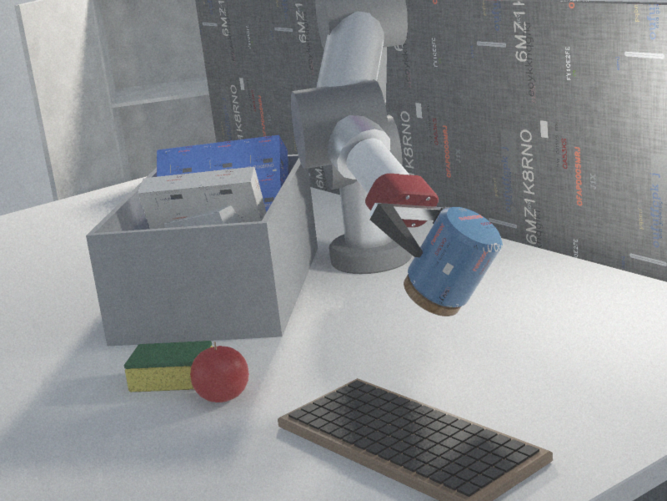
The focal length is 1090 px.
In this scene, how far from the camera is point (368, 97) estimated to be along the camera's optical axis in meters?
1.42

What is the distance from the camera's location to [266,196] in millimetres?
1757

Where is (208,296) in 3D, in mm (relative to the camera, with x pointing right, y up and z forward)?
(-177, -64, 1539)

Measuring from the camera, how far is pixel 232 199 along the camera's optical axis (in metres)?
1.60

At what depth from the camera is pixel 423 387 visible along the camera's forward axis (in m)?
1.35

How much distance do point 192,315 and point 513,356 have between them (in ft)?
1.51

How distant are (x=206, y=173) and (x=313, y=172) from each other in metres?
0.73

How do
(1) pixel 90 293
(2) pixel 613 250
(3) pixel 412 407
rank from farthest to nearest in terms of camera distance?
(1) pixel 90 293, (2) pixel 613 250, (3) pixel 412 407

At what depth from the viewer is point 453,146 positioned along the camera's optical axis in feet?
6.34

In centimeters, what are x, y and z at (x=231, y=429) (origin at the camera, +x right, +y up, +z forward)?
(-12.2, -21.3, 129.7)

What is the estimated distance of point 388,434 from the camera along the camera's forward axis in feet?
3.97

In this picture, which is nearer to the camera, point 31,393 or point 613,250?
point 31,393

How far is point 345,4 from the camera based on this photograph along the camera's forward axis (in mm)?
1513

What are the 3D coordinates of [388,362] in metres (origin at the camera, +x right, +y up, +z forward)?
(0.071, -0.147, 1.425)

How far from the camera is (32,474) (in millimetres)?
1247

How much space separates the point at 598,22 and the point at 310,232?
1.890 ft

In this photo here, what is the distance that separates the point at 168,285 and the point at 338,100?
36.3 cm

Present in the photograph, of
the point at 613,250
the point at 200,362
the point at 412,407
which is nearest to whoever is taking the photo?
the point at 412,407

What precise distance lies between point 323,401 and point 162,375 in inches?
9.25

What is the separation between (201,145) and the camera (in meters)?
1.81

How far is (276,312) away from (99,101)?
1.35 metres

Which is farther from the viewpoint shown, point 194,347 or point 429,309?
point 194,347
